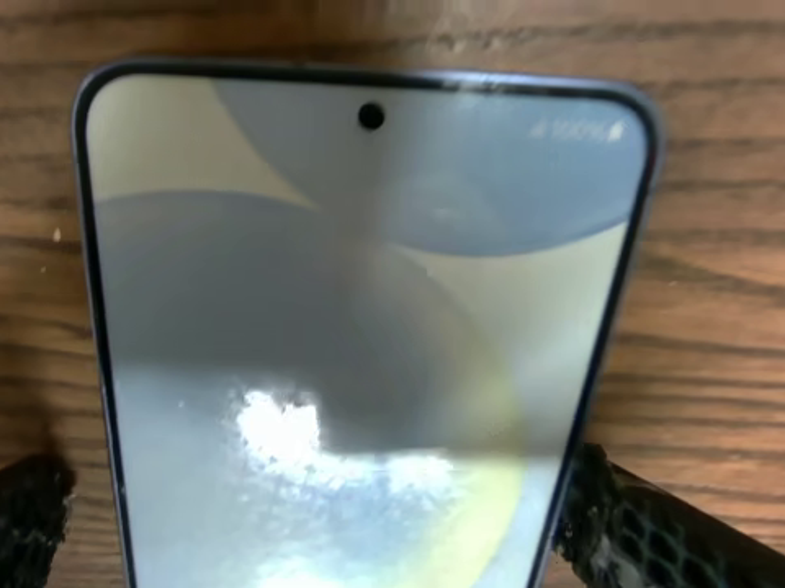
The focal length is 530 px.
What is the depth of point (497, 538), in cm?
9.8
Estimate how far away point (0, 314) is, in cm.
8.3
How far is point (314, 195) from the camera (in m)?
0.074
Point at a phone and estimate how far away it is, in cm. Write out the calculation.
Position in the image: (360, 227)
Opposite edges: (94, 324), (610, 324)
Size in pixels = 610 - 94 = 516 px
Real size ≈ 8.0 cm
Distance = focal length × real size / size in pixels = 530 × 8.0 / 516 = 8.2 cm
